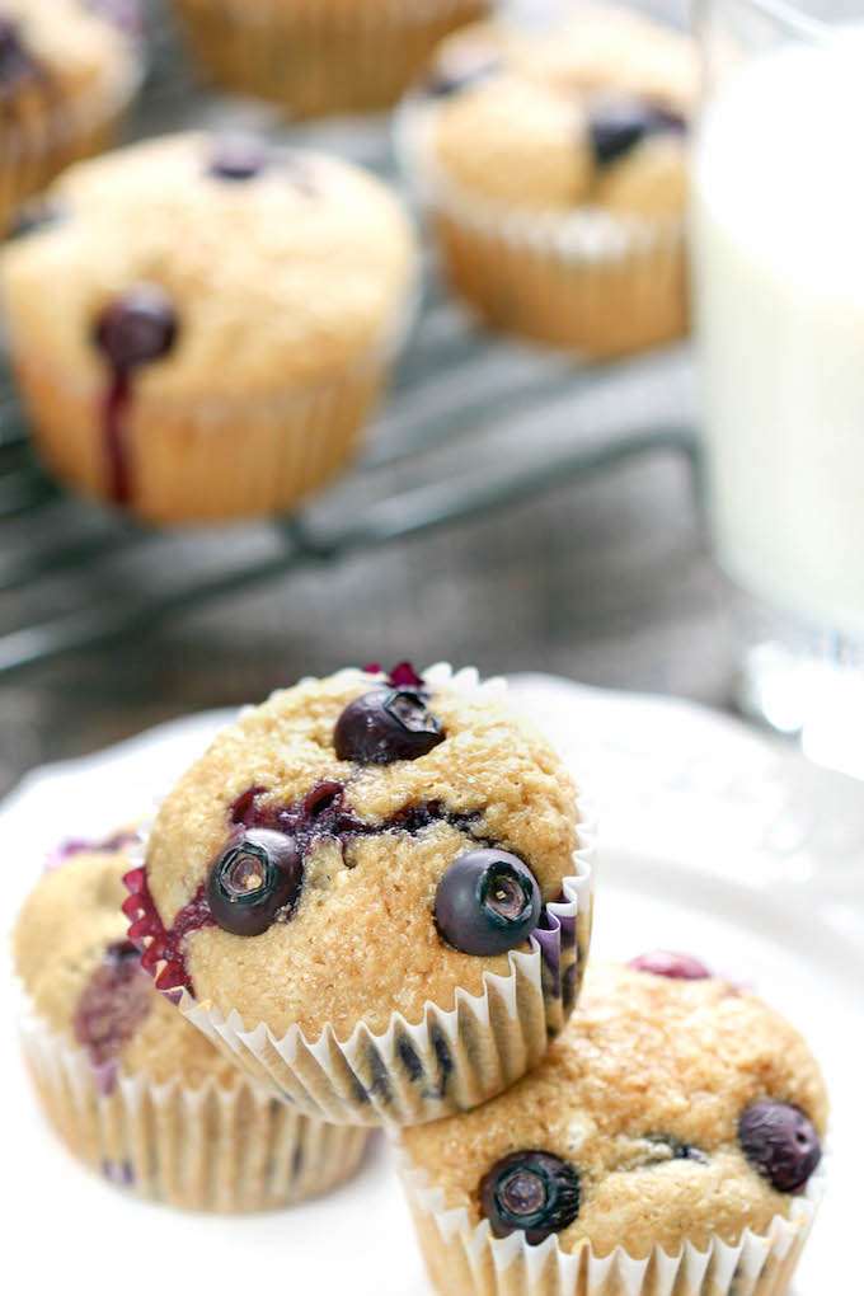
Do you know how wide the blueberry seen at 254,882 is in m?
approximately 0.016 m
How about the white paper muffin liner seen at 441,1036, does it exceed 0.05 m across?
yes
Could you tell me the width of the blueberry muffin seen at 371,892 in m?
approximately 0.068 m
